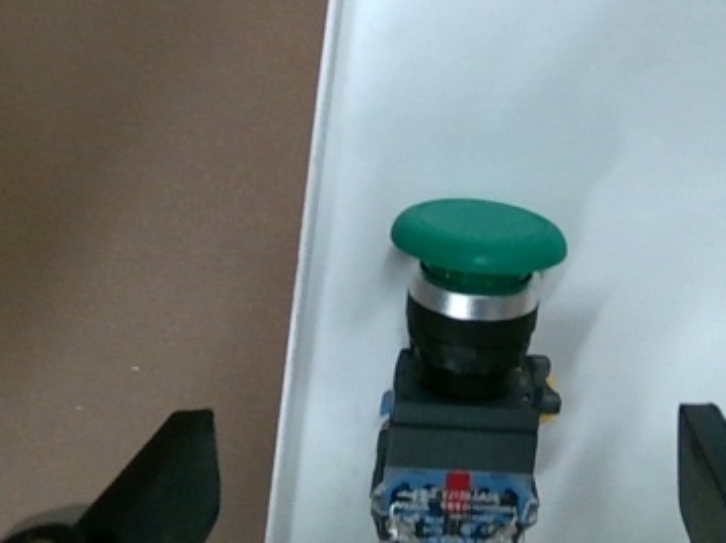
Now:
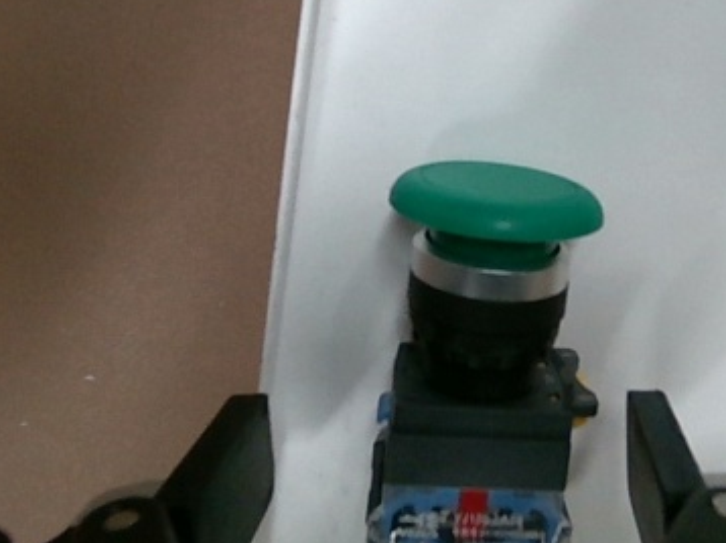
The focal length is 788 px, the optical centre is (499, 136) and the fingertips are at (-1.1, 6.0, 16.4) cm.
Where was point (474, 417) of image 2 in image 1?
[459, 414]
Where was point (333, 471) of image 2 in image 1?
[345, 453]
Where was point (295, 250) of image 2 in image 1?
[314, 269]
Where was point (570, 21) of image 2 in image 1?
[550, 73]
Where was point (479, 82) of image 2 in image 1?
[471, 125]
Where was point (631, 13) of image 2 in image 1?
[603, 66]
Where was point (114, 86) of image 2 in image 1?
[153, 114]
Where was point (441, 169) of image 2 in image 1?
[433, 208]
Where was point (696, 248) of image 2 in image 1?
[652, 270]
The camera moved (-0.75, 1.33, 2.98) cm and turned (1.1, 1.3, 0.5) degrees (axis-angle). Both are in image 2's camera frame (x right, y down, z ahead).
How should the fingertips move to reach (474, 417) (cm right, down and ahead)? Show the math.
Same point in image 1: (459, 414)
Lens distortion: small
Without the rotation = (459, 414) rotated by (-1.1, -1.3, -0.5) degrees = (443, 432)
Shift in x = 443 - 474 = -31 px
Pixels from centre = 443 - 499 = -56 px
Depth = (focal length * move right - pixels from centre * move ahead) / shift = (788 * (-0.75) - (-56) * 2.98) / (-31) = (-591 - (-166.88)) / (-31) = -424.12 / (-31) = 13.7 cm
Right of the camera = (x - centre x) * depth / focal length = (474 - 499) * 13.7 / 788 = -0.4 cm
Down from the camera = (y - centre y) * depth / focal length = (417 - 136) * 13.7 / 788 = 4.9 cm
From the fingertips = (right, down, depth) - fingertips = (-0.4, 4.9, 13.7) - (-1.1, 6.0, 16.4) = (0.7, -1.1, -2.7) cm
Is that point where the fingertips would close? maybe
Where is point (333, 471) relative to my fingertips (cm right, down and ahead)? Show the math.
Same point in image 1: (345, 453)
Lens distortion: small
Without the rotation = (345, 453) rotated by (-1.1, -1.3, -0.5) degrees = (328, 474)
Shift in x = 328 - 333 = -5 px, too small to triangulate
Depth: about 18.6 cm
Right of the camera = (x - centre x) * depth / focal length = (333 - 499) * 18.6 / 788 = -3.9 cm
Down from the camera = (y - centre y) * depth / focal length = (471 - 136) * 18.6 / 788 = 7.9 cm
From the fingertips = (right, down, depth) - fingertips = (-3.9, 7.9, 18.6) - (-1.1, 6.0, 16.4) = (-2.8, 1.9, 2.2) cm
Is that point where the fingertips would close? no
